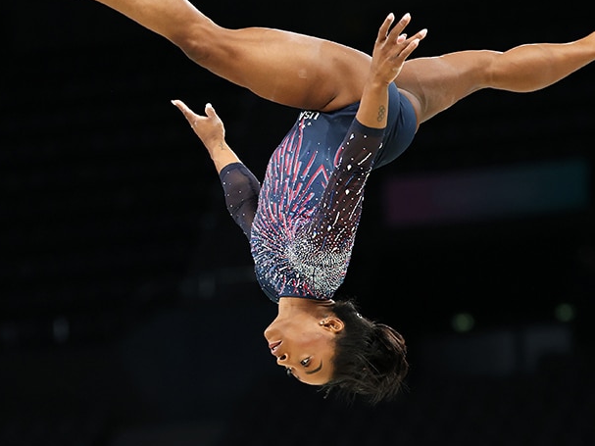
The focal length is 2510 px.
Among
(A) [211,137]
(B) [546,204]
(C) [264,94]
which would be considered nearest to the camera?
(C) [264,94]

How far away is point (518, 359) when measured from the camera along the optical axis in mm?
26450

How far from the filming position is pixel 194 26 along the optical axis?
25.2 feet

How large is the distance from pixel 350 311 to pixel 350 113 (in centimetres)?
66

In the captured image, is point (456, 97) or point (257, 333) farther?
point (257, 333)

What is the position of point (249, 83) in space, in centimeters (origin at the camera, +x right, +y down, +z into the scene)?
(-15, -44, 793)

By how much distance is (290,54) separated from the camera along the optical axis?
788 centimetres

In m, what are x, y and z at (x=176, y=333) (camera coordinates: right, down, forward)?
(-1.35, 1.24, 28.25)

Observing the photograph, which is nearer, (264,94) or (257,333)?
(264,94)

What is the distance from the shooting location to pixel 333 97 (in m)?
8.11

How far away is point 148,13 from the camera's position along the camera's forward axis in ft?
24.8

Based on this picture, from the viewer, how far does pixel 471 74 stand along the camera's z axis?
28.4 feet

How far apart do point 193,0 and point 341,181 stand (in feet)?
86.6

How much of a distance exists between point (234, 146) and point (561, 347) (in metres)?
5.05

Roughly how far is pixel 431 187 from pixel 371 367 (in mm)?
19155

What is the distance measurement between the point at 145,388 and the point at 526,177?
548 cm

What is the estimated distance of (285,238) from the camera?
7.68 metres

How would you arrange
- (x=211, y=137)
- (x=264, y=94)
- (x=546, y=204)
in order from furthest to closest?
1. (x=546, y=204)
2. (x=211, y=137)
3. (x=264, y=94)

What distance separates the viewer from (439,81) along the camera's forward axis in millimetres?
8645

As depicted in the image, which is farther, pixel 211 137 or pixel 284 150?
pixel 211 137

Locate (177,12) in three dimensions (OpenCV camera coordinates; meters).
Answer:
(-0.36, -0.64, 7.63)

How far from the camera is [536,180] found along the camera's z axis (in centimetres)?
2599

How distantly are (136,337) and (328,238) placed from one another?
21.0 metres
